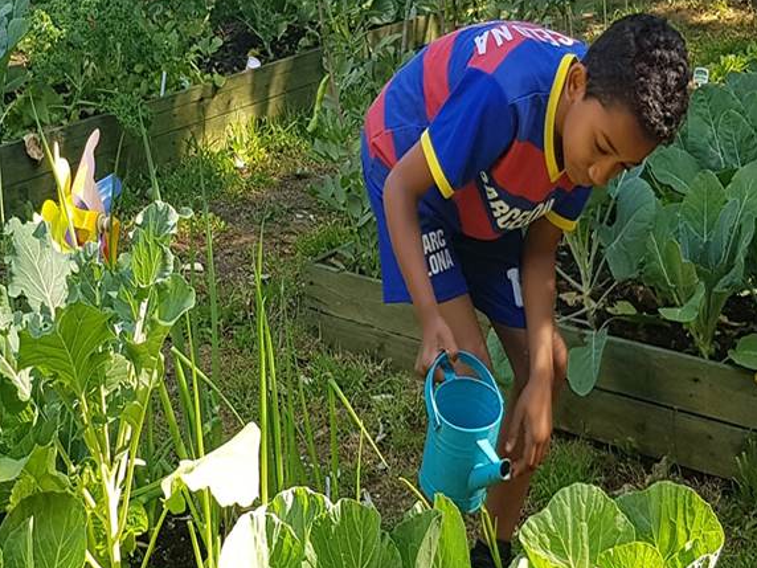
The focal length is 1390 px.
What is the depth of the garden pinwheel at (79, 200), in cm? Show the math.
Edges: (91, 132), (82, 248)
Actual span ≈ 19.9 cm
Span in pixels = sqrt((91 - 82)^2 + (248 - 132)^2) = 116 px
Distance from the camera = focal length * actual span / span in pixels = 1390 * 19.9 / 116 = 238.5 cm
